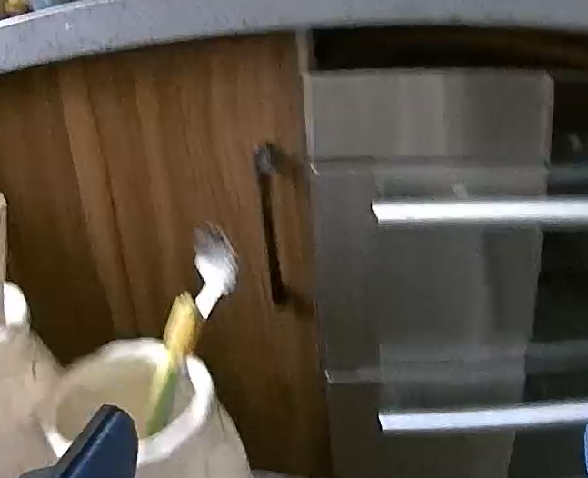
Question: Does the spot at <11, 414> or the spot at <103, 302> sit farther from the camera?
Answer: spot at <103, 302>

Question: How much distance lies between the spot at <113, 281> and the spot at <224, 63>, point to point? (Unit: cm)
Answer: 24.6

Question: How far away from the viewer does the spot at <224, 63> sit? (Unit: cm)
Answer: 44.4

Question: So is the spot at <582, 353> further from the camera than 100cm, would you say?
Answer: no

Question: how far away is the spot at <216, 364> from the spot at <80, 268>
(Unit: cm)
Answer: 17.3

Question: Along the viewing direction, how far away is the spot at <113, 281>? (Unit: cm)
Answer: 54.7

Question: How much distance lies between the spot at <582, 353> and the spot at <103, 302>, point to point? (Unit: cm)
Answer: 50.0

